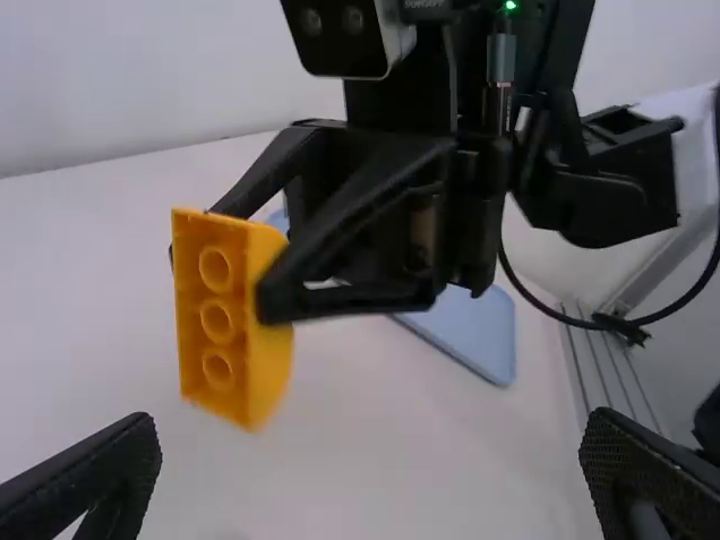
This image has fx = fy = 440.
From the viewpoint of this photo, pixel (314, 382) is 404 millimetres away.
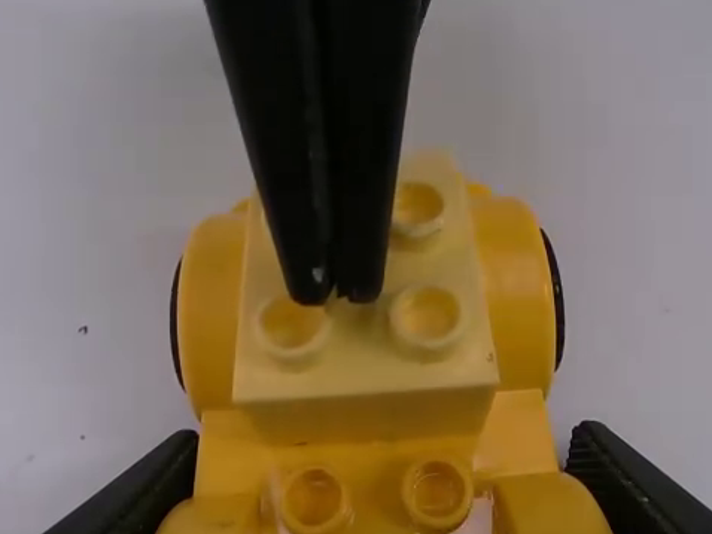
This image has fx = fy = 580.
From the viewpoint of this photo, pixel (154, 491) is 73 millimetres away.
